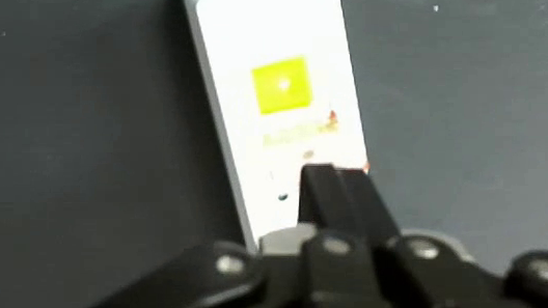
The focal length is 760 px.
How far is the surface at (18, 76) to the surface at (529, 79)? (Unit: millimetres)
218
How much distance lies between the power button at (282, 84) and the surface at (376, 28), point to point? (Unit: millimetres)
64
Where along the depth axis is the power button at (282, 84), counting from the camera? (Unit: millimetres)
273
I'd like to know which is nearer the camera: the surface at (297, 3) or the surface at (529, 79).
surface at (297, 3)
Guess how far the surface at (18, 76) is from the lens. (Unit: millimetres)
283
I need to know: is the surface at (351, 45) nearer the camera than the surface at (473, 285) is? Return a boolean.
False
I'd like the distance from the camera to the surface at (228, 15). (Unit: millimetres)
257
Range to the surface at (376, 28)? (Unit: millimetres)
316
